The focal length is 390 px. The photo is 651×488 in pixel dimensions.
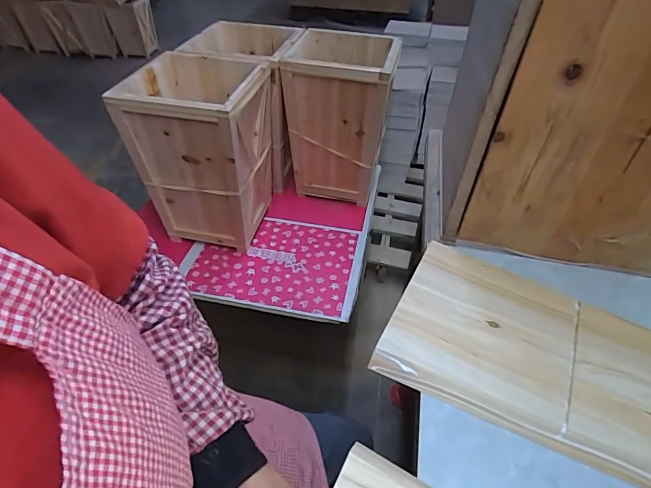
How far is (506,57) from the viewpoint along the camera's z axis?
1.385 feet

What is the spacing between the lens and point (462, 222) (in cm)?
58.6

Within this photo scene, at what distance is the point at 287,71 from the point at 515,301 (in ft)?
2.18

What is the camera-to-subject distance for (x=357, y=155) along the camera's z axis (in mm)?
986

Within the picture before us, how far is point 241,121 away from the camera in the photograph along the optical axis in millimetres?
750

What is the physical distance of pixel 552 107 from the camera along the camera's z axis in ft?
1.46

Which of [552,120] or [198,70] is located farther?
[198,70]

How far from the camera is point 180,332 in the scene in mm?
343

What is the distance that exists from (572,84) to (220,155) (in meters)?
0.58

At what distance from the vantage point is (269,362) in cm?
125.5

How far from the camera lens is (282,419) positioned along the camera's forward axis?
0.57 m

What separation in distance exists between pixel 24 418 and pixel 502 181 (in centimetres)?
53.5

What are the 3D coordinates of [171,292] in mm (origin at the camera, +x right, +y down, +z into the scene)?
(-142, 45, 362)

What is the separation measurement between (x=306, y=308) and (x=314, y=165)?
40.3 centimetres

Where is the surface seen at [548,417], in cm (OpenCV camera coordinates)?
(22.8, 17.8, 40.1)

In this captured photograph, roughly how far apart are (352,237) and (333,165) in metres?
0.20

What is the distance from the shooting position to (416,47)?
1.69m

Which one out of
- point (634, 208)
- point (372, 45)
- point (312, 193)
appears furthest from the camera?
point (312, 193)

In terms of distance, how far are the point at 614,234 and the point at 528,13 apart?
322 mm

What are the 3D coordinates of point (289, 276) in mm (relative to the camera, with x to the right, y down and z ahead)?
(-83, 76, 916)

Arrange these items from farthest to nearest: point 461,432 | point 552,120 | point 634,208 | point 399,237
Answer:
1. point 399,237
2. point 634,208
3. point 552,120
4. point 461,432

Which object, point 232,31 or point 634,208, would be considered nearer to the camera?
point 634,208

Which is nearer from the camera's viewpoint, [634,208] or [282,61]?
[634,208]
